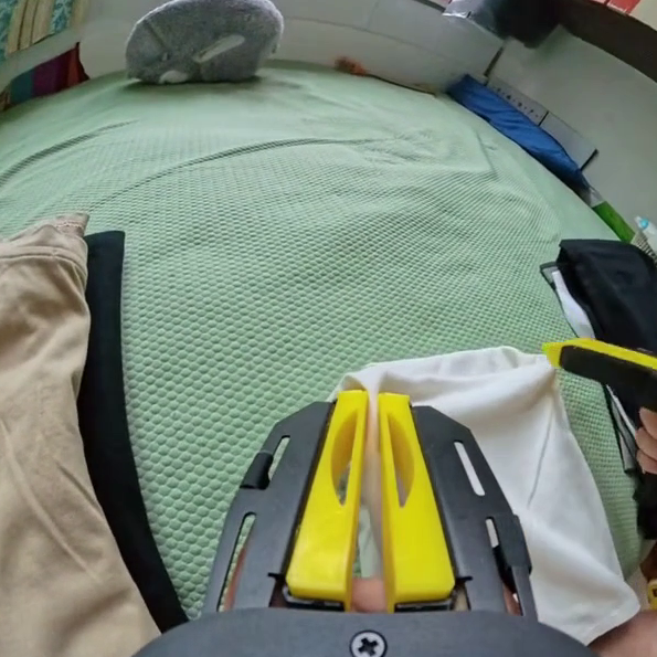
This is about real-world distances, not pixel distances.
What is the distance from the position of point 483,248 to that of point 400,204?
5.35 inches

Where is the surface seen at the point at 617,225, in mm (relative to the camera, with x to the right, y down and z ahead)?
(1104, -505, 890)

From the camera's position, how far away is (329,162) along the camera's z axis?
1.543ft

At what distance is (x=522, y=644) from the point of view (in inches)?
1.08

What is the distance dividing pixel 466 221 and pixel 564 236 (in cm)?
30.6

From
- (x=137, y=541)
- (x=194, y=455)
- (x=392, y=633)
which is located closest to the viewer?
(x=392, y=633)

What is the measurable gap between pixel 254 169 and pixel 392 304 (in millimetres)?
280

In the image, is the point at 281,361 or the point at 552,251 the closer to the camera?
the point at 281,361

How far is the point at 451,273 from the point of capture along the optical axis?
37.3cm

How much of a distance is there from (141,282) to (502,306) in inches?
15.50

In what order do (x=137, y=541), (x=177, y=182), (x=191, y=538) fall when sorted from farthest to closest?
(x=177, y=182)
(x=191, y=538)
(x=137, y=541)

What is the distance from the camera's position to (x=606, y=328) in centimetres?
31.5

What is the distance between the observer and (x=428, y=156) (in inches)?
24.28

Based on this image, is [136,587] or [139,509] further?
[139,509]

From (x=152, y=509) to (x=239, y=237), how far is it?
0.26 meters

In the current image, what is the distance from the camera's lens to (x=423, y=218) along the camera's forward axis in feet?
1.38

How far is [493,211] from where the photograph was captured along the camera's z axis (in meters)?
0.51

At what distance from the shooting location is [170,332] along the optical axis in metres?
0.24

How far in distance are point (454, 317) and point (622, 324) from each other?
0.25 meters

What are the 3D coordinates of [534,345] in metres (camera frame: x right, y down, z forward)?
(0.249, 0.008, 0.328)

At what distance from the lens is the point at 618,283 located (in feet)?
1.09

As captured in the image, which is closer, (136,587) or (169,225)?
(136,587)

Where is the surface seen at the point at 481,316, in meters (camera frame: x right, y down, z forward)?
(0.174, -0.021, 0.334)
